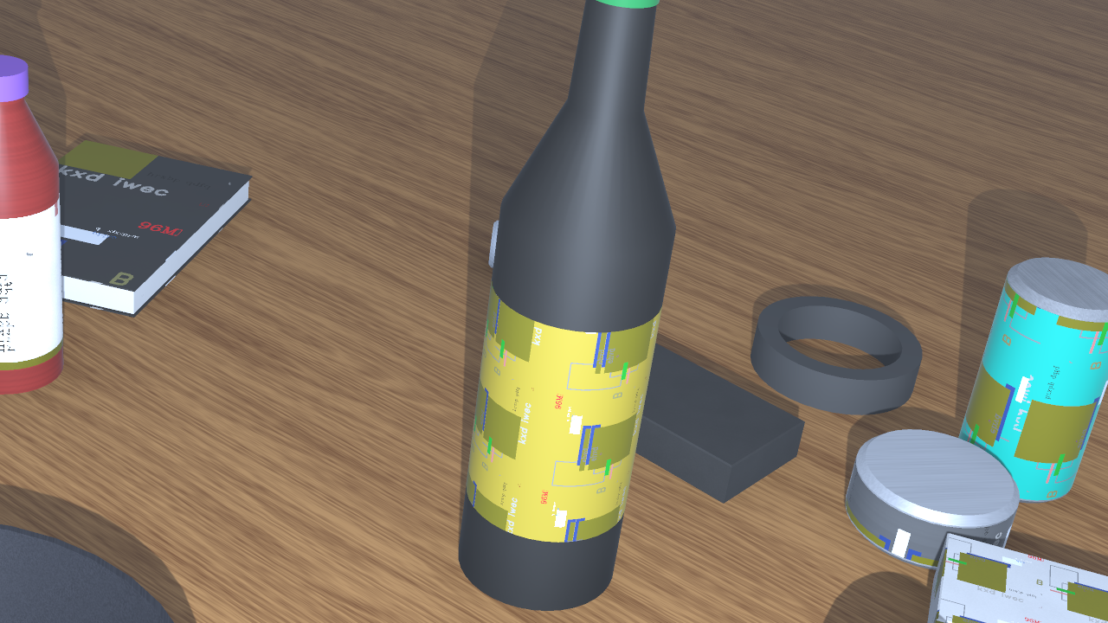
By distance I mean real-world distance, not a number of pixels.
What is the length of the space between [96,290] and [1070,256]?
69.2cm

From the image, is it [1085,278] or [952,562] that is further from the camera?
[1085,278]

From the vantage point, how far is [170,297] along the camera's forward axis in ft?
3.105

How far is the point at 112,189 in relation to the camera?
3.348 feet

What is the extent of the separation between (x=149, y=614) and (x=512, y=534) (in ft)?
0.546

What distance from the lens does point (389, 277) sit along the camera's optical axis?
100.3cm

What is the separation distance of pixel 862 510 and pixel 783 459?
0.067m

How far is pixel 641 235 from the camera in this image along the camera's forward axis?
0.654 m

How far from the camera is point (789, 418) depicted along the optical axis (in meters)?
0.868

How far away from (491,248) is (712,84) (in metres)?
0.448

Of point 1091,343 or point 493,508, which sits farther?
point 1091,343

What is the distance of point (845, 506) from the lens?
2.768 feet

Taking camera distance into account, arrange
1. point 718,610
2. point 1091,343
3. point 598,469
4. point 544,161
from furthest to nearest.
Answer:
point 1091,343 → point 718,610 → point 598,469 → point 544,161

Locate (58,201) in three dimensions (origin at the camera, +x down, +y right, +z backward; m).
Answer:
(-0.057, -0.254, -0.813)

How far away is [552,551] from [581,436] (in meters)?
0.063

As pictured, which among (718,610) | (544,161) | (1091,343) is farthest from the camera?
(1091,343)

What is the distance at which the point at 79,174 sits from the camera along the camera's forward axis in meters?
1.034

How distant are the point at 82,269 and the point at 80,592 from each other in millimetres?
312

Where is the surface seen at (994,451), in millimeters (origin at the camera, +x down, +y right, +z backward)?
(76, 239, -859)

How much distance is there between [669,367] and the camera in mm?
900

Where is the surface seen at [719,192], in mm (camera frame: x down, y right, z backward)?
(-89, 124, -1187)

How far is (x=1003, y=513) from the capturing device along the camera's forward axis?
2.616ft
